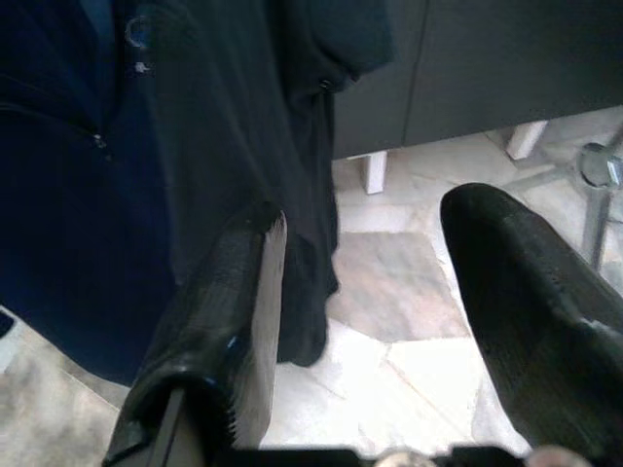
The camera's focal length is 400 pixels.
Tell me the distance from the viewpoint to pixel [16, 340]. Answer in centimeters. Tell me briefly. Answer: The distance from the camera to pixel [16, 340] is 83.5 cm.
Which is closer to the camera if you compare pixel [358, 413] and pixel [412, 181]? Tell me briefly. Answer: Looking at pixel [358, 413] and pixel [412, 181], what sits nearer the lens is pixel [358, 413].
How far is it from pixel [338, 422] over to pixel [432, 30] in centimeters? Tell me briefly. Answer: From pixel [338, 422] to pixel [432, 30] it is 65.3 cm.
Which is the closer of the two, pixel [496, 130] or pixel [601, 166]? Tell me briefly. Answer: Between pixel [601, 166] and pixel [496, 130], the nearer to the camera turns out to be pixel [601, 166].
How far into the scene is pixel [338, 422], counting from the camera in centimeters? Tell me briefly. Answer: The camera is separated from pixel [338, 422] by 69.1 cm.
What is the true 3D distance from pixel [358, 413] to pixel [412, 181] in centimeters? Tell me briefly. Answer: A string stretched from pixel [358, 413] to pixel [412, 181] would measure 56.8 cm.
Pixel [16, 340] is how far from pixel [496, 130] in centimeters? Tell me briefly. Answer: Going straight from pixel [496, 130] to pixel [16, 340] covers 126.6 cm.
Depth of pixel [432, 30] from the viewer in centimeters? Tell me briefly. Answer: In camera coordinates, pixel [432, 30] has a depth of 57.0 cm.
